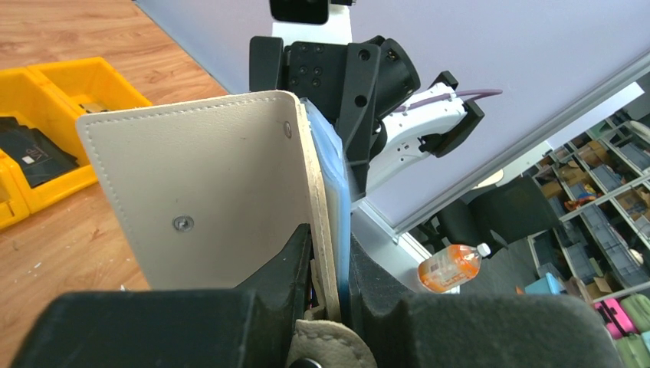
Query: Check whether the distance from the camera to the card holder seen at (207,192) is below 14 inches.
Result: yep
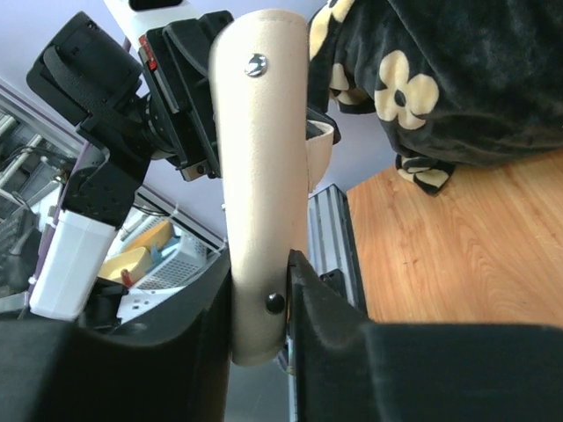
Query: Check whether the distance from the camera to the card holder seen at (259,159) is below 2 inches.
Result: nope
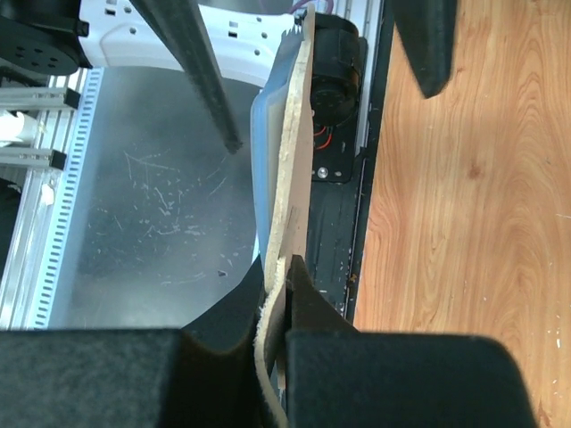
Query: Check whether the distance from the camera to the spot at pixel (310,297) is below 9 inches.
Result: yep
